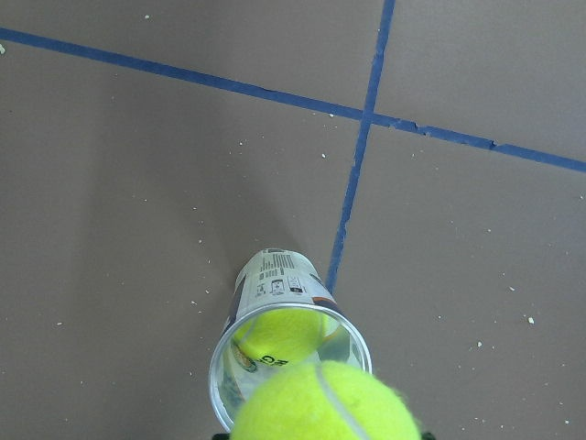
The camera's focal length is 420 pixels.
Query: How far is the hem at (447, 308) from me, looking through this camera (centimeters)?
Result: I don't see the hem anywhere in the frame.
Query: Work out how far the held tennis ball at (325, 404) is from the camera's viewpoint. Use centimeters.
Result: 14.6 centimetres
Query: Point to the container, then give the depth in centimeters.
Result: (276, 284), 24.9 centimetres
